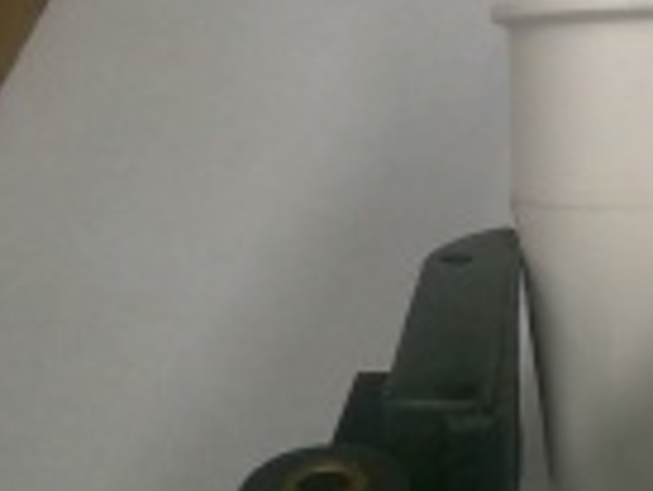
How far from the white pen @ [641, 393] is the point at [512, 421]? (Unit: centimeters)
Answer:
1.4 cm.
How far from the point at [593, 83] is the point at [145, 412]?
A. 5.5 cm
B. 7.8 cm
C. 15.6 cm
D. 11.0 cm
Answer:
B.
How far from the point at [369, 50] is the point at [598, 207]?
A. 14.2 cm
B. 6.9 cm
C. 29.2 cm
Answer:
B.
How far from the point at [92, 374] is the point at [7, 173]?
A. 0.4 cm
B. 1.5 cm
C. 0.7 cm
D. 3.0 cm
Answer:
D.
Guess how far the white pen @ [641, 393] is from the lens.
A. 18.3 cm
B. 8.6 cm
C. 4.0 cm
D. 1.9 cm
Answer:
B.
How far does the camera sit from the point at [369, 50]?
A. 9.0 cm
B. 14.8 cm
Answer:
B.
